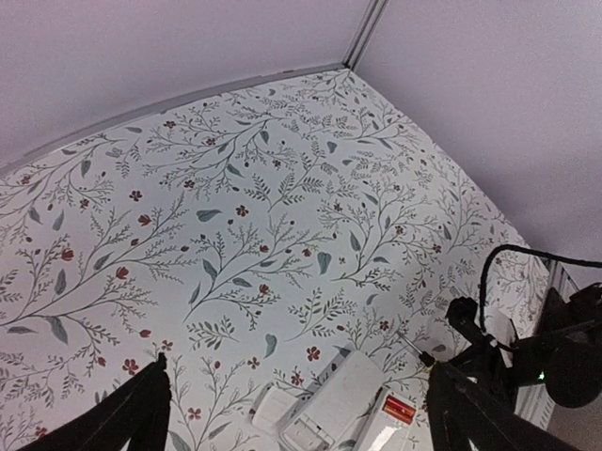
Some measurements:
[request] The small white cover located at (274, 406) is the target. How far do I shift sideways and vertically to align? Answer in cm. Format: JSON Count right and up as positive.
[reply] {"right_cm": -2.6, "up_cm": -21.1}
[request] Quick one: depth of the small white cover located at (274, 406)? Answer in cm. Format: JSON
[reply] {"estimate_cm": 29.3}
